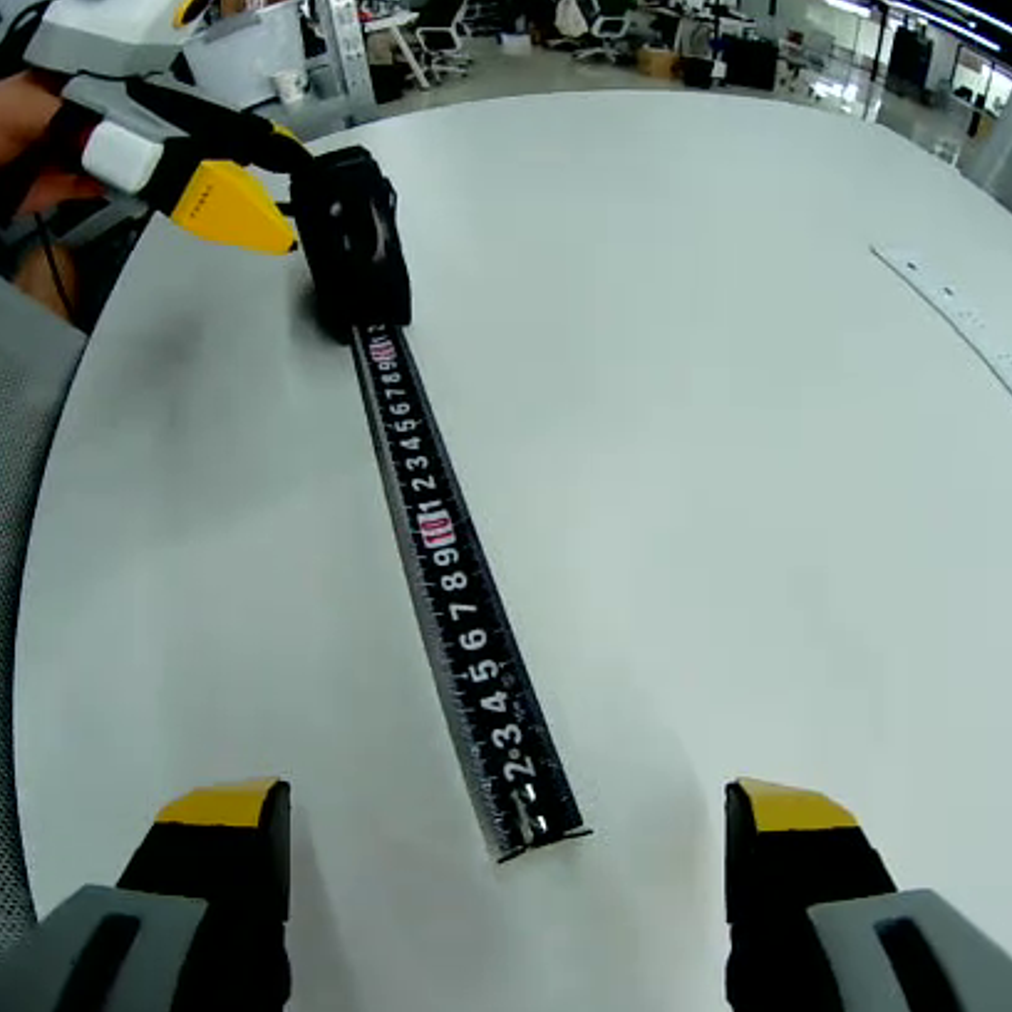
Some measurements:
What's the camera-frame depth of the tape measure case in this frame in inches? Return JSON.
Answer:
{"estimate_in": 7.8}
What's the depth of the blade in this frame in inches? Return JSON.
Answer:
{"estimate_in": 6.2}
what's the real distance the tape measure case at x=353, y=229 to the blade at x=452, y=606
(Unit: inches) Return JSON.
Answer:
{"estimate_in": 6.8}
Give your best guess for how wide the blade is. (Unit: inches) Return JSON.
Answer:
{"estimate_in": 1.0}
